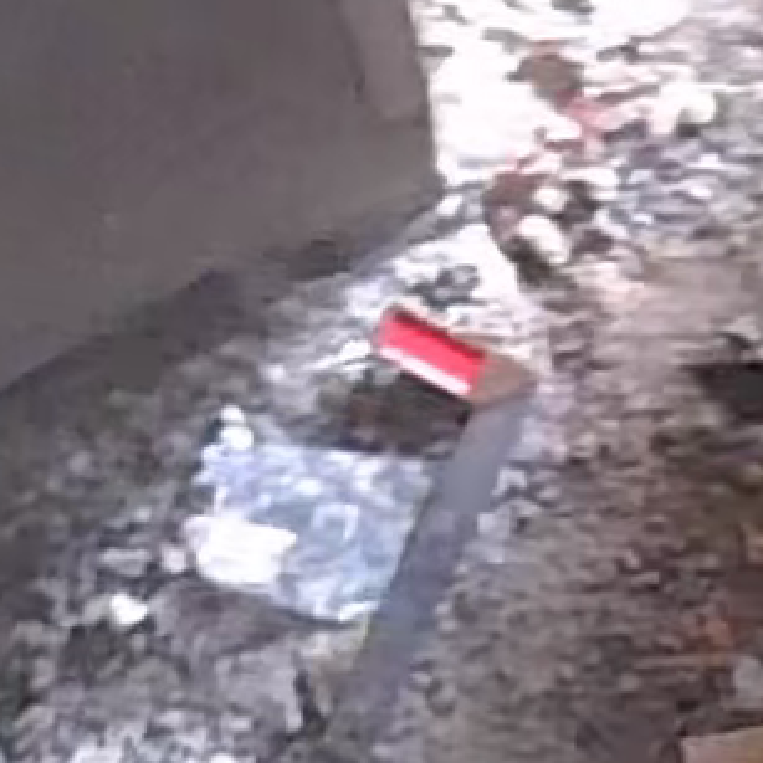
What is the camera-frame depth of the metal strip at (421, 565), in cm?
142.7
